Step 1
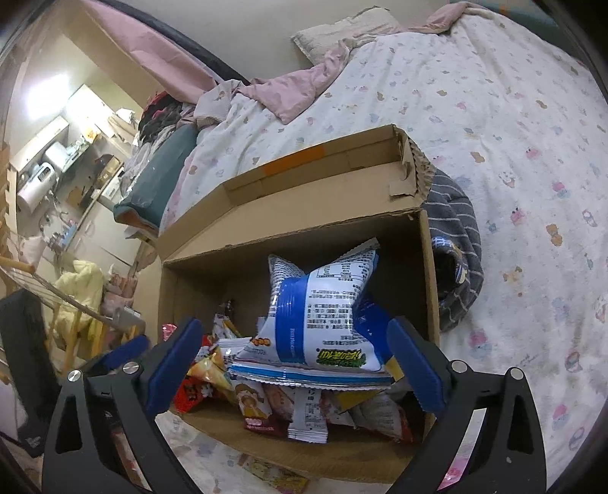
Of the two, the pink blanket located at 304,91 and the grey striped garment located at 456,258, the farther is the pink blanket.
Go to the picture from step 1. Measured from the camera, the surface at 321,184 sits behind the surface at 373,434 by 12 centimeters.
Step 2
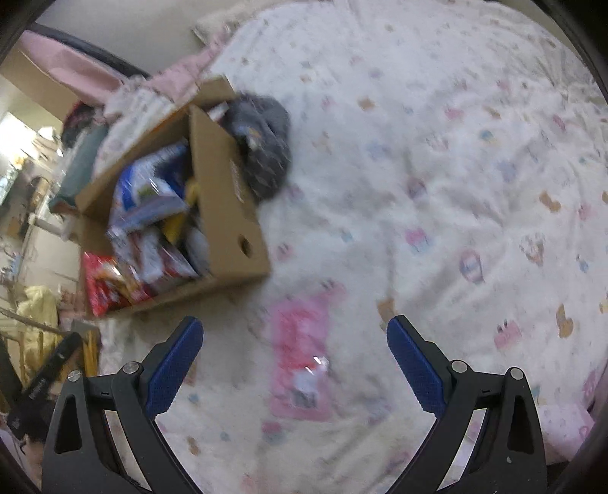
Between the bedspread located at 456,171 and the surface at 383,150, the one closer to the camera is the bedspread located at 456,171.
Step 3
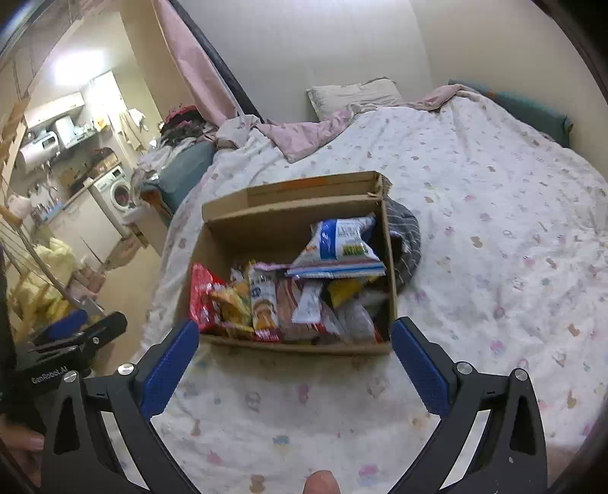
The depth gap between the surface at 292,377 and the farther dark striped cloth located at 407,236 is 6 centimeters.
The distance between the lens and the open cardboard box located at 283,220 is 34 centimeters.
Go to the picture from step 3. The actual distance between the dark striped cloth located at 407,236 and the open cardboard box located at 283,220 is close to 19 centimeters.
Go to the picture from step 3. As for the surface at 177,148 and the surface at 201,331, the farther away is the surface at 177,148.
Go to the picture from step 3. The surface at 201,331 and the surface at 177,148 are 80 centimeters apart.
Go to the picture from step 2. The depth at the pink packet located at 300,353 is 19 centimeters.
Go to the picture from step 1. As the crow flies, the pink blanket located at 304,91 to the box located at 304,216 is 62 centimeters.
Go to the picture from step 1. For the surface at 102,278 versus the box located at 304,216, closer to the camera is the box located at 304,216.
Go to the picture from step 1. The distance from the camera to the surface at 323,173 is 31 centimeters.
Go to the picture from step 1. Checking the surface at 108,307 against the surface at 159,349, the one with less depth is the surface at 159,349.
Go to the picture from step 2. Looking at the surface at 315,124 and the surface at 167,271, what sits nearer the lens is the surface at 167,271.
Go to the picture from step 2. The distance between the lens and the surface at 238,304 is 24 centimeters.
